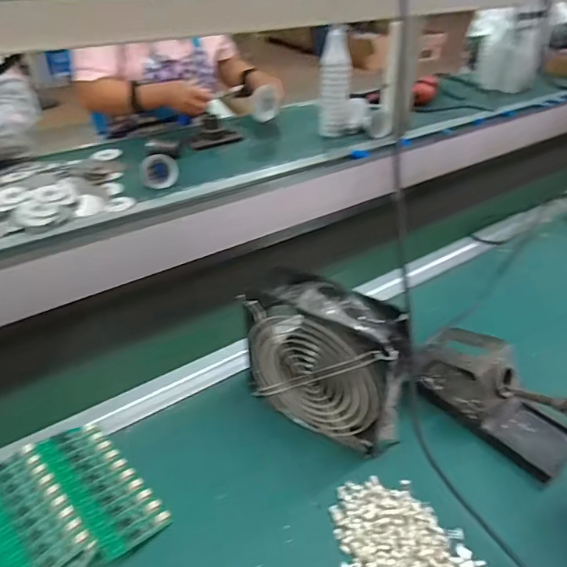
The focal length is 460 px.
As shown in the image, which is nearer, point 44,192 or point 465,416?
point 465,416

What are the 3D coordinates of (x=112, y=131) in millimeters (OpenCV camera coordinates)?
(-519, -462, 1399)

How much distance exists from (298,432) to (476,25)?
230.4cm

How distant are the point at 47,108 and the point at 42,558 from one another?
1.144m

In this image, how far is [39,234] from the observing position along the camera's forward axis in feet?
2.713

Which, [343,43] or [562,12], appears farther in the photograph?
[562,12]

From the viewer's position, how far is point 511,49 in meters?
1.714

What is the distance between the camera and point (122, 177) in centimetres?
101.7

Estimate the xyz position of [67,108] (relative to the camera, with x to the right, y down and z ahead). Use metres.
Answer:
(-0.586, -0.474, 1.249)

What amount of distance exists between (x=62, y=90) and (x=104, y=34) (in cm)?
19.0

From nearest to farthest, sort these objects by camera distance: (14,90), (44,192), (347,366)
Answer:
(347,366)
(44,192)
(14,90)

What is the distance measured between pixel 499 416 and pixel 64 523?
0.413m

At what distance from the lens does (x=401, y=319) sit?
396mm

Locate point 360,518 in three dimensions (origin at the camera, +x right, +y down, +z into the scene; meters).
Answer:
(0.066, 0.200, 0.392)

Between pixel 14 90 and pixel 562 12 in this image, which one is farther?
pixel 562 12

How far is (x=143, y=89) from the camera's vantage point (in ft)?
3.784

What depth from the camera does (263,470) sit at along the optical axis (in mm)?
440

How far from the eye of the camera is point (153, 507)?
1.317ft

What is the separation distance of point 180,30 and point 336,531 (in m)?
1.233

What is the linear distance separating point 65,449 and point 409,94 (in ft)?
3.772

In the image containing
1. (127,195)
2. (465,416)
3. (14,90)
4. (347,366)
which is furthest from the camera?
(14,90)

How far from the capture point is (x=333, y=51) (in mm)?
1198

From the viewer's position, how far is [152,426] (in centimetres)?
47.4
